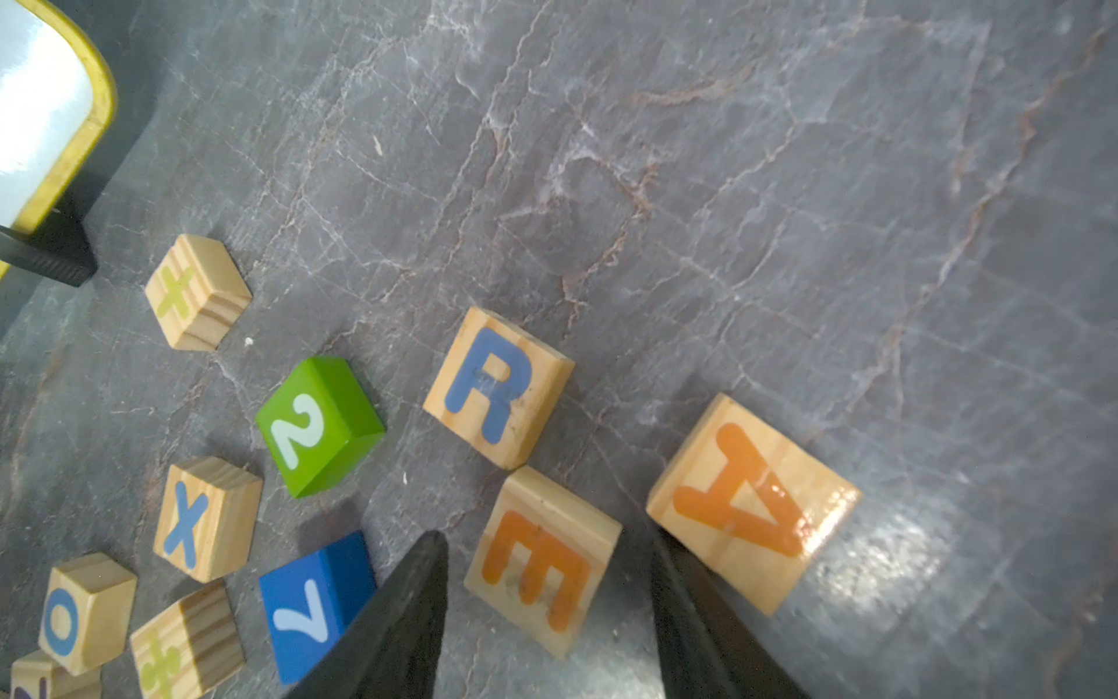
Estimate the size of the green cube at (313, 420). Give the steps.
Physical size: about 3.3 cm
Opposite edges: (288, 378), (346, 474)
Size in pixels = sqrt((346 - 288)^2 + (474 - 378)^2) = 112 px
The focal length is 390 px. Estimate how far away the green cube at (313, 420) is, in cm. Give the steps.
Distance = focal length * physical size / size in pixels = 390 * 3.3 / 112 = 11.5 cm
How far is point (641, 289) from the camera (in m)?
0.105
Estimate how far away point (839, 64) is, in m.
0.094
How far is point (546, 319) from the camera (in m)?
0.113
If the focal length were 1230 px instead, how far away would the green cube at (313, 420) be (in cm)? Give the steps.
Distance = focal length * physical size / size in pixels = 1230 * 3.3 / 112 = 36.2 cm
